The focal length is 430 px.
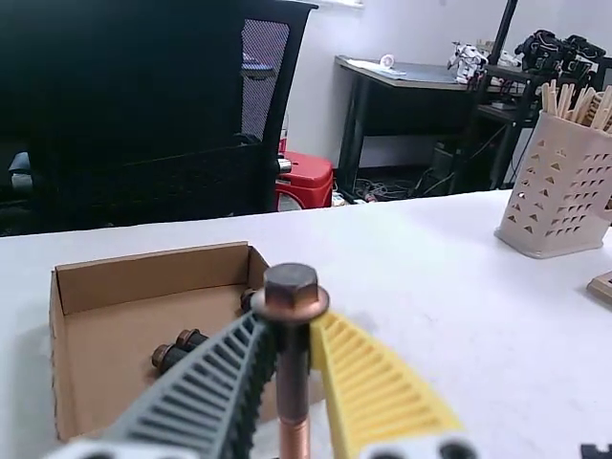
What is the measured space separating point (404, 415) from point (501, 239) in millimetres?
508

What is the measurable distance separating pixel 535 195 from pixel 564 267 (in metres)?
0.090

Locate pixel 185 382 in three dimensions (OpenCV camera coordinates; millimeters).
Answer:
(-26, 33, 93)

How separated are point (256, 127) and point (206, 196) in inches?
6.26

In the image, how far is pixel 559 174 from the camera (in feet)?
1.512

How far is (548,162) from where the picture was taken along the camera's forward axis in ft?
1.542

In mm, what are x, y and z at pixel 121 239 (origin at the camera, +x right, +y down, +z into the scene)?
(-190, 9, 442)

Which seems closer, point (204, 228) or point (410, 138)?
point (204, 228)

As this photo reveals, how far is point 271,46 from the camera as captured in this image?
2.405 ft

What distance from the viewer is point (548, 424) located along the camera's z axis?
0.297m

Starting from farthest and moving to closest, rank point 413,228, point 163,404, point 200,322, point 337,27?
point 337,27
point 413,228
point 200,322
point 163,404

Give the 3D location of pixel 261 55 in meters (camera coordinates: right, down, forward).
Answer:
(-0.078, -0.297, 0.735)

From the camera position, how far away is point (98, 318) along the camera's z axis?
33.2 cm

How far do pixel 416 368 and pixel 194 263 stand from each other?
197mm

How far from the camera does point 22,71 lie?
58.7 cm

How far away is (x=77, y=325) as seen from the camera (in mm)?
323

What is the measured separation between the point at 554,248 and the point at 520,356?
0.202m

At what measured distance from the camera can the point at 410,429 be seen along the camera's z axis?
82 millimetres

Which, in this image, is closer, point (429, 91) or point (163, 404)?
point (163, 404)

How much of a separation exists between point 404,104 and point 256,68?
1325 millimetres

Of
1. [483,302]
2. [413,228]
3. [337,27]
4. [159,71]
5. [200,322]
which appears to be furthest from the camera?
[337,27]

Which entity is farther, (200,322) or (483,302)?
(483,302)

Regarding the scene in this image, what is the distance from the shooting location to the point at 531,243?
1.648 feet
